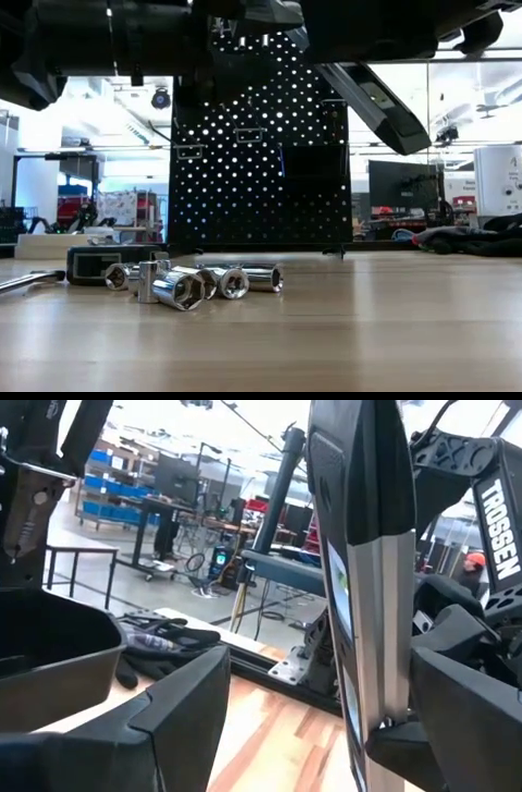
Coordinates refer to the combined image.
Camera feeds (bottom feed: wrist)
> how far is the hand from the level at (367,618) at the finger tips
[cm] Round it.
2 centimetres
